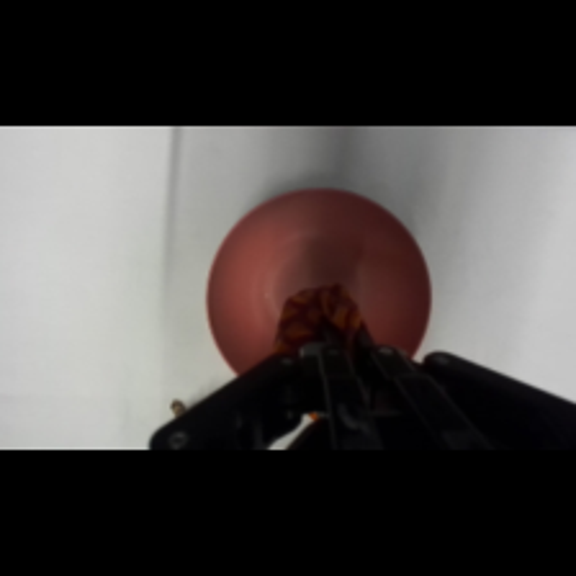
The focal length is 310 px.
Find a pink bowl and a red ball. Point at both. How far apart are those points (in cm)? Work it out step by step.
Pink bowl: pixel (258, 276), depth ≈ 28.9 cm
Red ball: pixel (322, 235), depth ≈ 28.0 cm
Gap in the image plane ≈ 6.9 cm
Depth gap = 28.9 − 28.0 = 0.9 cm
Total distance = √(gap in the image plane² + depth gap²) = √(6.9² + 0.9²) = 7.0 cm
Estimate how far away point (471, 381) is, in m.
0.106
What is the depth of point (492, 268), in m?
0.290
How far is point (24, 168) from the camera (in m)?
0.294
